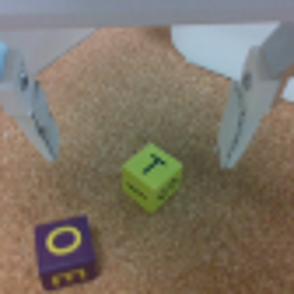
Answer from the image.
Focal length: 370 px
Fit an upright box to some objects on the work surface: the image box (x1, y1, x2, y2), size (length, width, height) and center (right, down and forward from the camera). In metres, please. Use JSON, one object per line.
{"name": "yellow-green letter cube", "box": [122, 144, 182, 214], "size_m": [0.036, 0.035, 0.035], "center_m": [0.004, 0.026, 0.296]}

